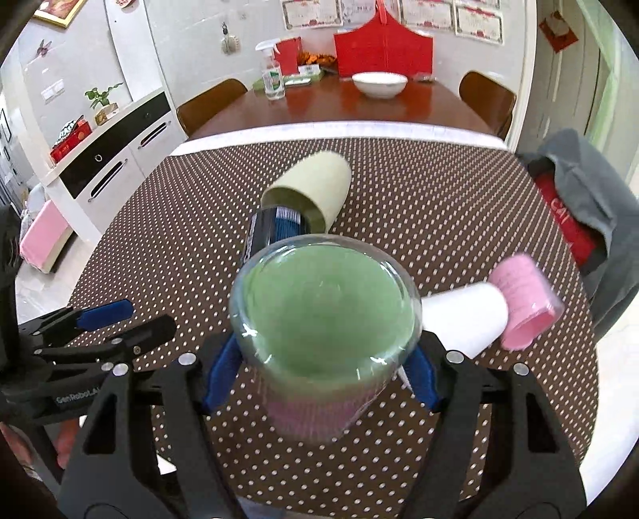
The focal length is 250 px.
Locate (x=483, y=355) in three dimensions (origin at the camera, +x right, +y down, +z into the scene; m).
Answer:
(0.146, 0.097, 0.170)

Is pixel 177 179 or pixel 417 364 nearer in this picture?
pixel 417 364

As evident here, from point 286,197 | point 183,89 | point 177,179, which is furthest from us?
point 183,89

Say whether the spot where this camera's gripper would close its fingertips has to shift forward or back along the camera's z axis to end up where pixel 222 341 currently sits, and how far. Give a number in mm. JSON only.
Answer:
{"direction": "back", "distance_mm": 43}

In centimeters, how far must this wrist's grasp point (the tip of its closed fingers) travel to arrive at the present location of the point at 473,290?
12.0

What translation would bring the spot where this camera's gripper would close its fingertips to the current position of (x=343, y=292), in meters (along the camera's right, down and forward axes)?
(0.006, -0.022, -0.050)

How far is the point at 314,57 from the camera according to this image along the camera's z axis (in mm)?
864

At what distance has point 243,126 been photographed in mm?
555

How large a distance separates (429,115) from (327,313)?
1.964ft

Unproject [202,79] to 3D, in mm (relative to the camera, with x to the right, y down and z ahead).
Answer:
(-684, -970, 1055)

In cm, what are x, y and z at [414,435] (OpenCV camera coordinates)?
(7.3, 14.6, 13.9)

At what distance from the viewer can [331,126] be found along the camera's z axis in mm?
476

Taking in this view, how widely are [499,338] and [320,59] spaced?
3.822 ft

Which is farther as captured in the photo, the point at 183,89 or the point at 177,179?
the point at 183,89

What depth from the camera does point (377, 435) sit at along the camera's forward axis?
0.144 m

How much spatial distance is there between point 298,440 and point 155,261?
0.951 ft

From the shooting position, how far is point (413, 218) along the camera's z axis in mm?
281

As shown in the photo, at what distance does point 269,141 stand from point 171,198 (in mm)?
226

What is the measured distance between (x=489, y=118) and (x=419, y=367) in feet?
3.118

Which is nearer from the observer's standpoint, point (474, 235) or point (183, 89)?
point (474, 235)

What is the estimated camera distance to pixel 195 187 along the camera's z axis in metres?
0.390

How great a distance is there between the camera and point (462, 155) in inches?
14.35

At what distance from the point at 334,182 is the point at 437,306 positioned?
6.45 inches

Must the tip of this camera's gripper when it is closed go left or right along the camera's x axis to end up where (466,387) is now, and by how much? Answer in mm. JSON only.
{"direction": "right", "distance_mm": 44}

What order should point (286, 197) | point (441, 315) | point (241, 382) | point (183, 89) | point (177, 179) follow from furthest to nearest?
point (183, 89), point (177, 179), point (286, 197), point (241, 382), point (441, 315)

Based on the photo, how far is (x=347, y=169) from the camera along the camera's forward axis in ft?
0.927

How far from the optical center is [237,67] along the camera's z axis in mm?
1002
